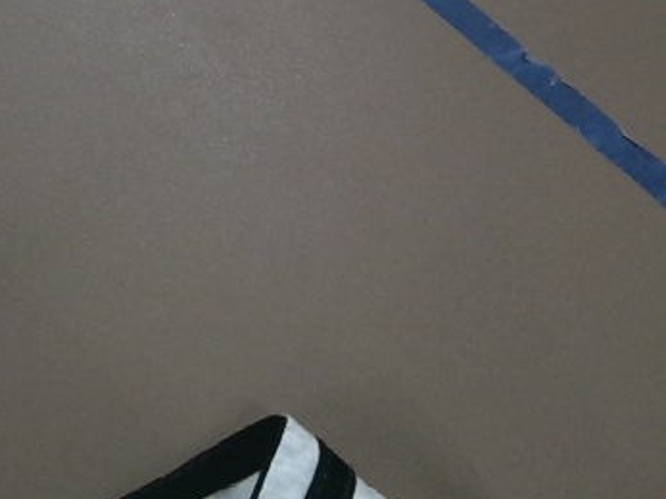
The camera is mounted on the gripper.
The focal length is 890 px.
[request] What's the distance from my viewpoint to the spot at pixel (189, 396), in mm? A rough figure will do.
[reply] 255 millimetres
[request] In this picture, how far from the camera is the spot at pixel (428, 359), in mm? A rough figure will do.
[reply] 256 millimetres
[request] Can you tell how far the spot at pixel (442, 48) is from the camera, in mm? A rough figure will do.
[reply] 278 millimetres
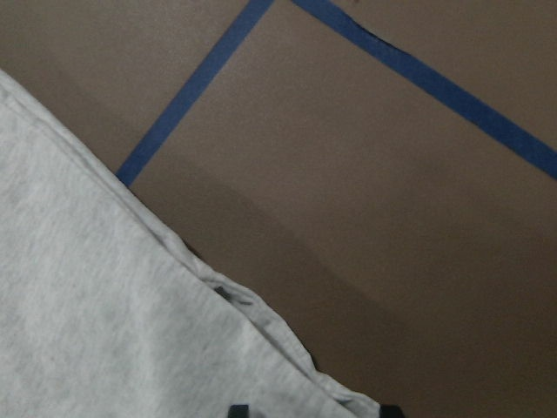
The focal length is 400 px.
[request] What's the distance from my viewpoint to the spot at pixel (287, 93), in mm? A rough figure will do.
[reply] 187 millimetres
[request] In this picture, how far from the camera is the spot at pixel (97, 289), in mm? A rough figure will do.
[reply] 190 millimetres
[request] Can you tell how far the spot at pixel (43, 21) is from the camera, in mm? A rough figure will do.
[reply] 216 millimetres
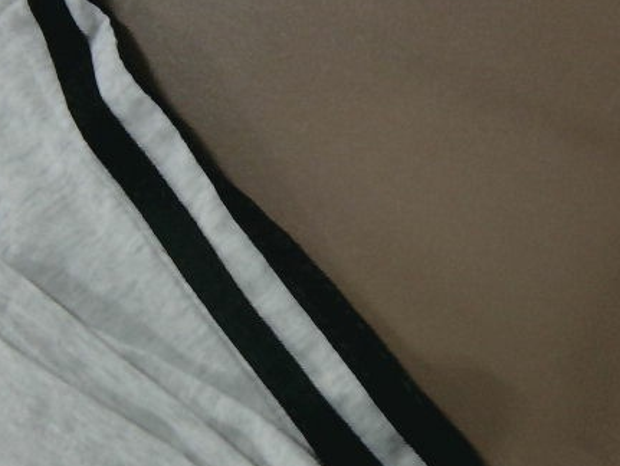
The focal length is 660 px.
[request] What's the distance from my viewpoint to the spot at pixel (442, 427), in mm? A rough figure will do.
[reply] 169 millimetres
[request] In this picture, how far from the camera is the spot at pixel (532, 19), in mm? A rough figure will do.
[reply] 168 millimetres
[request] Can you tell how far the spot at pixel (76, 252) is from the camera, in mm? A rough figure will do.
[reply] 190 millimetres
